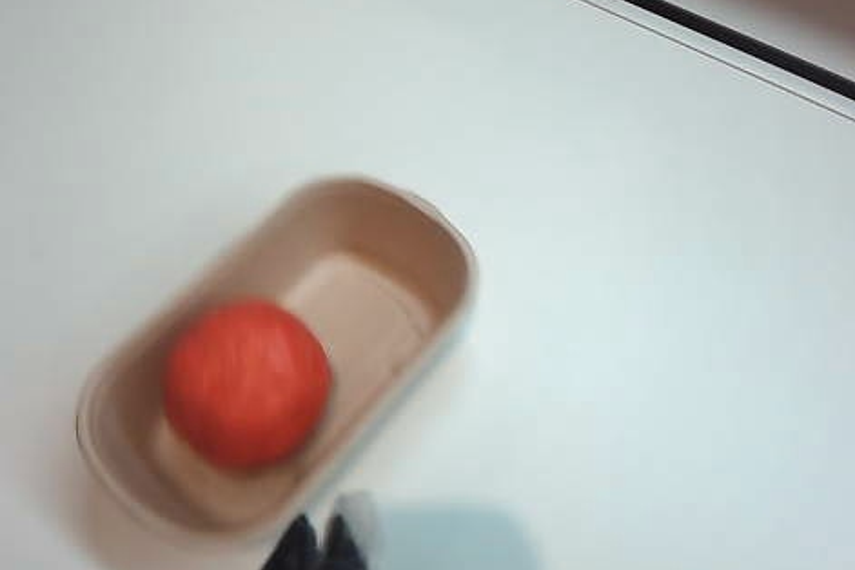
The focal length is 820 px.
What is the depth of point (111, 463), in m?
0.34
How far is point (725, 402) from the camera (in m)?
0.38
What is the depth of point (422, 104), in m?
0.49
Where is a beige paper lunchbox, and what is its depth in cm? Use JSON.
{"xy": [353, 256], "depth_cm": 40.4}
